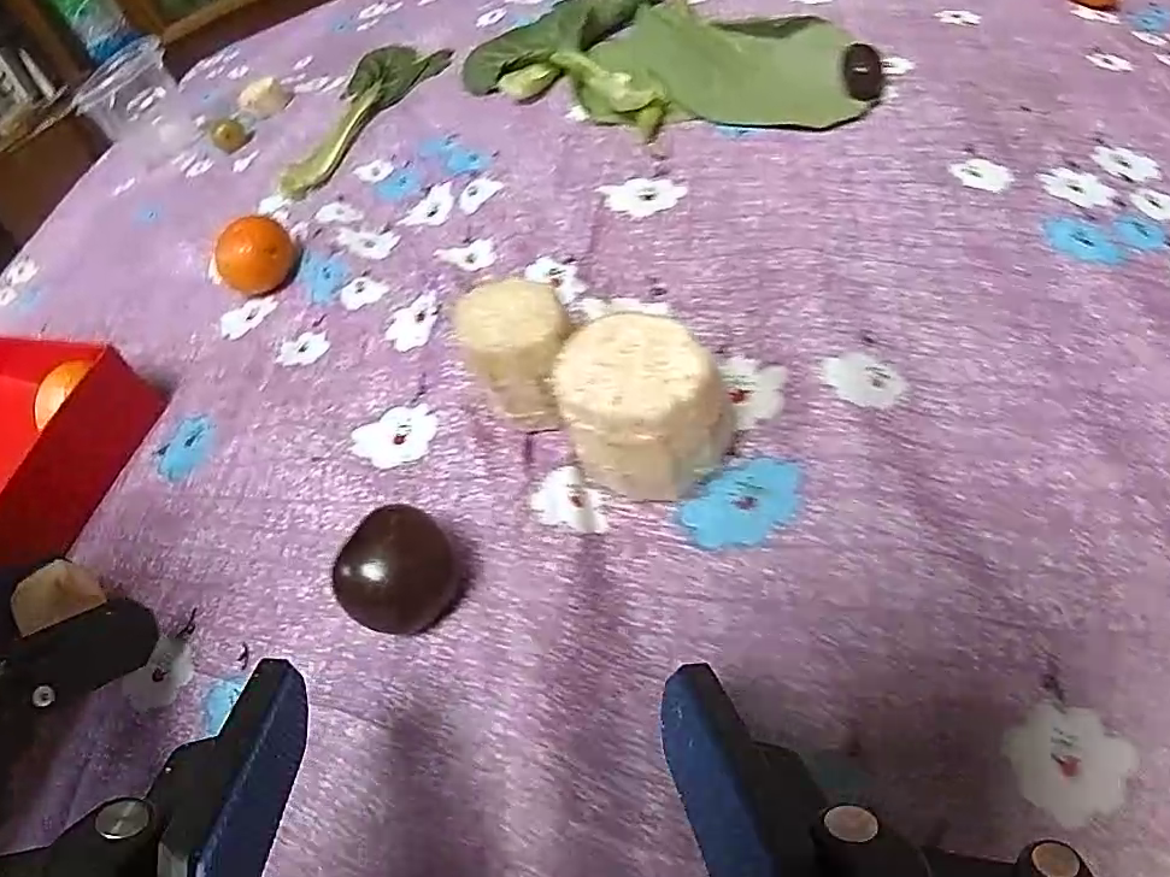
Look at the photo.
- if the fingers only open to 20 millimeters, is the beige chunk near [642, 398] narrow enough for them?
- no
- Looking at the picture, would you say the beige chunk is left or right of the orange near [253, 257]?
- right
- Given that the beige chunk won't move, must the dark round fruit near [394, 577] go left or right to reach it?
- right
